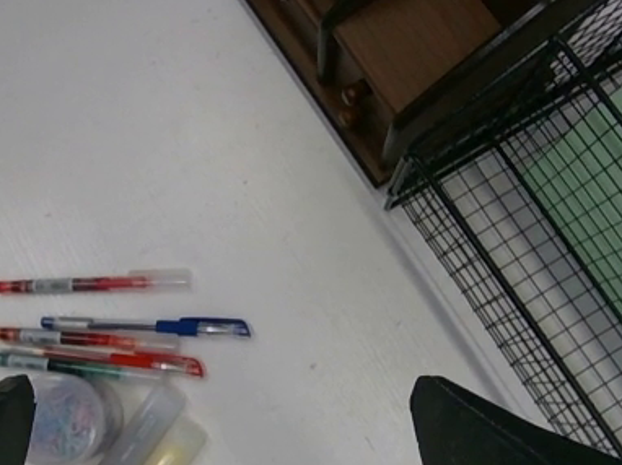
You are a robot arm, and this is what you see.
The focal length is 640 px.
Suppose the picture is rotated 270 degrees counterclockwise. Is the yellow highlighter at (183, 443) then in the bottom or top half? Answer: top
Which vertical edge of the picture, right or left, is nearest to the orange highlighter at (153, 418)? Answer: left
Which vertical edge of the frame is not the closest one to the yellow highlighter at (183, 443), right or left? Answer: right
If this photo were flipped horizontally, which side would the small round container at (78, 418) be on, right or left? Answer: right
